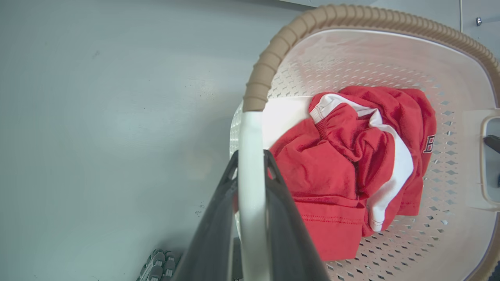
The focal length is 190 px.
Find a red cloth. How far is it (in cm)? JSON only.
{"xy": [368, 131], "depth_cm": 19.8}
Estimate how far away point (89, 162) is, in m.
0.332
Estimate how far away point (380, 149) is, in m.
0.198
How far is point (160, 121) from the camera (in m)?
0.370
